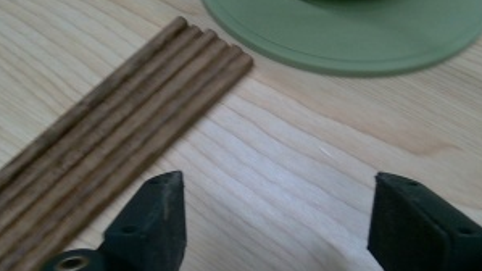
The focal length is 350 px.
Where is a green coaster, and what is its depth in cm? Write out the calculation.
Location: (386, 33)
Endpoints: (232, 33), (479, 33)
Span in the image = 479 - 232 = 247 px
Actual span ≈ 11.7 cm
Distance = focal length * actual span / span in the image = 350 * 11.7 / 247 = 16.6 cm
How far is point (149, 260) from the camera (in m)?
0.070
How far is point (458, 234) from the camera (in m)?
0.067
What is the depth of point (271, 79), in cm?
15.6
